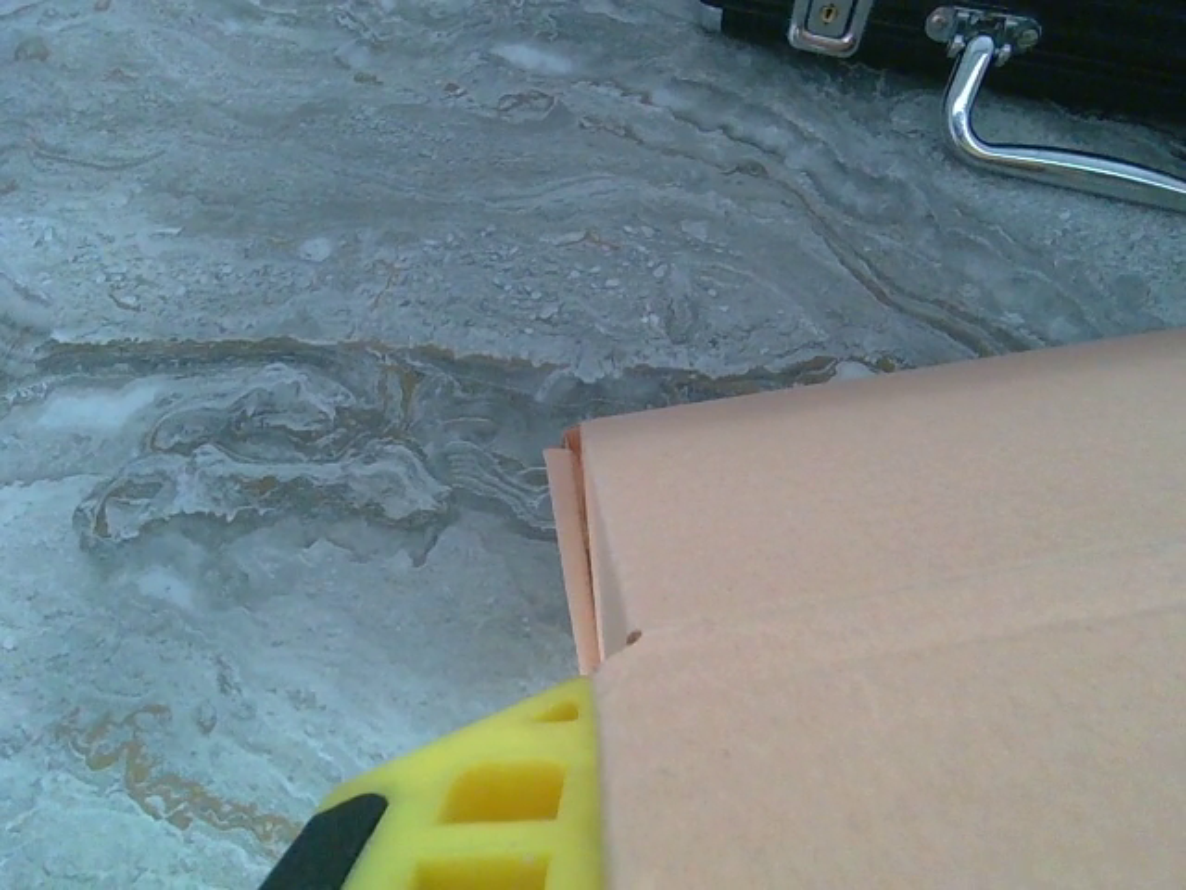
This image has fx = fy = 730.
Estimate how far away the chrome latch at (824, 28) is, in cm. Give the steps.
Actual size ≈ 2.5 cm
Opposite edges: (790, 28), (864, 28)
Size in pixels = 864 − 790 = 74 px
Depth = focal length × actual size / size in pixels = 730 × 2.5 / 74 = 24.7 cm
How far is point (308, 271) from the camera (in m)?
0.24
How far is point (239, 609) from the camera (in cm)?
19.0
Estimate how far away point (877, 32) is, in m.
0.25
